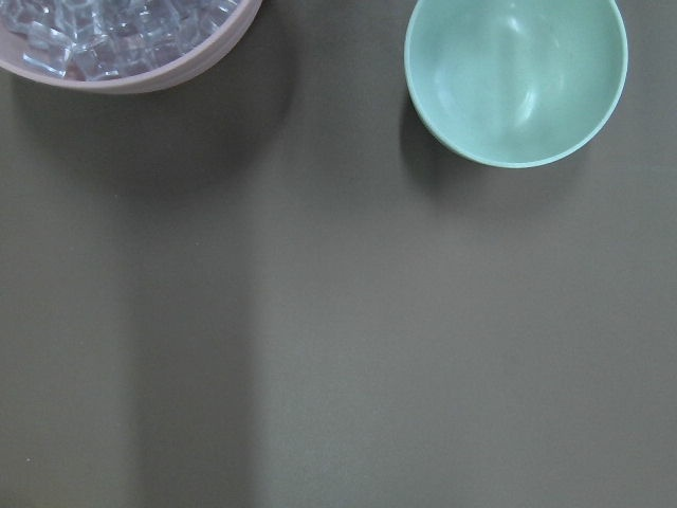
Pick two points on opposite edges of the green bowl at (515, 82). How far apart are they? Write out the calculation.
True span: about 13.2 cm
Edge pixels: (407, 84), (623, 84)
Span in pixels = 623 - 407 = 216 px
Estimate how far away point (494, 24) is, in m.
0.346
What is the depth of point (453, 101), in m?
0.349
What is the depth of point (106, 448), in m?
0.357
